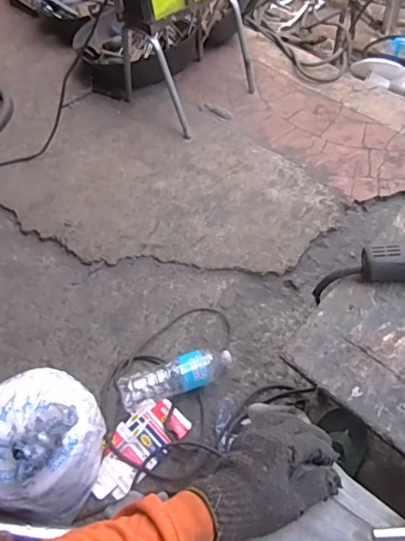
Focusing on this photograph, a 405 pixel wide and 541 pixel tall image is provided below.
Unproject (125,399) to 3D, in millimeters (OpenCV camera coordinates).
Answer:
(-168, 281, 1118)

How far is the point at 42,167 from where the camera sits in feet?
5.137

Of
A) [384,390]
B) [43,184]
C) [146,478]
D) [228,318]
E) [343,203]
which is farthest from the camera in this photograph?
[43,184]

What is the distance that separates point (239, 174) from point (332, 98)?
46.1 centimetres

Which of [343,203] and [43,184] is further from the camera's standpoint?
[43,184]

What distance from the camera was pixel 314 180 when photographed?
1413mm

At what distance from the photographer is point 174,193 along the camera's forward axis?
1.448 meters

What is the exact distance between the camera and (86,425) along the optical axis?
0.966 metres

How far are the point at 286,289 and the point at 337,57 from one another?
3.333ft

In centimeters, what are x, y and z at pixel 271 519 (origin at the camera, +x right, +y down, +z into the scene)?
(7.0, 24.5, 50.9)

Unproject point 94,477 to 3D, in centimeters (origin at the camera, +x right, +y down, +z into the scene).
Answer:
(-21.7, 41.4, 104.3)

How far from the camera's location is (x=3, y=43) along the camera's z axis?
6.561ft

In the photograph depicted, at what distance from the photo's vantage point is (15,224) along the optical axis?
4.866 ft

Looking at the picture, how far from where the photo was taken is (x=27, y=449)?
0.864m

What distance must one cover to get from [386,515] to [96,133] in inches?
55.45

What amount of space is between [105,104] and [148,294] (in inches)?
31.67

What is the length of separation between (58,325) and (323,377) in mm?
788

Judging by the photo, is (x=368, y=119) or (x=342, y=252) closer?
(x=342, y=252)

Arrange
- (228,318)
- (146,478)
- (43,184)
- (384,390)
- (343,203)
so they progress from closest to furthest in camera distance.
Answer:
1. (384,390)
2. (146,478)
3. (228,318)
4. (343,203)
5. (43,184)

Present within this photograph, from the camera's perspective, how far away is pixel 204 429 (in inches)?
43.31

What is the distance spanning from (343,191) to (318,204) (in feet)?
0.327

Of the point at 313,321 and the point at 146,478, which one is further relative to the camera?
the point at 146,478

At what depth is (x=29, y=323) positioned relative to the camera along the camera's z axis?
130.7 cm
